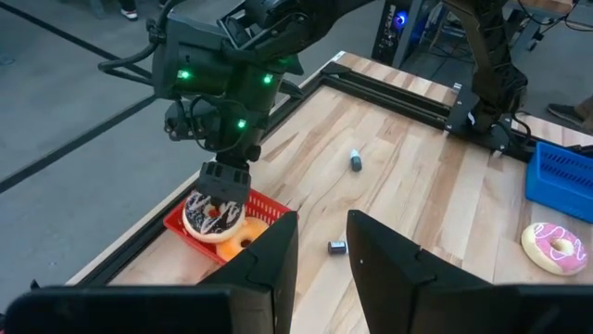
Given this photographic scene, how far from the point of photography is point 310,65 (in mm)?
2551

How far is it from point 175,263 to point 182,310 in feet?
1.421

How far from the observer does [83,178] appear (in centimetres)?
156.1

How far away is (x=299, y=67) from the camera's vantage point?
34.4cm

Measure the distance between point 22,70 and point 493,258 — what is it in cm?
305.5

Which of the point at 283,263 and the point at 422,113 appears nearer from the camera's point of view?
the point at 283,263

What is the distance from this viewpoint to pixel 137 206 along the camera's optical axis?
1460mm

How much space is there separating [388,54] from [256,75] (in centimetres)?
249.2

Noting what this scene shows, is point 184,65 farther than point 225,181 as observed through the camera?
No

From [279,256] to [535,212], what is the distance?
2.039ft

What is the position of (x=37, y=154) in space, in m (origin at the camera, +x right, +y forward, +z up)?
(-1.461, 1.662, 0.086)

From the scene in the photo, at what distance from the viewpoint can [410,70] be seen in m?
2.273

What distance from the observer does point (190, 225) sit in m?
0.389

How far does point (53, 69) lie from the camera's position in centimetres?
225.3

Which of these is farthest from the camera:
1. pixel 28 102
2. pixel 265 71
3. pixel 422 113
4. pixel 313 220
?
pixel 28 102

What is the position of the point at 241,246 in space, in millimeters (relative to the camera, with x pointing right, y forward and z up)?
(-81, 425, -108)

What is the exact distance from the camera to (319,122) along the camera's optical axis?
65.9cm
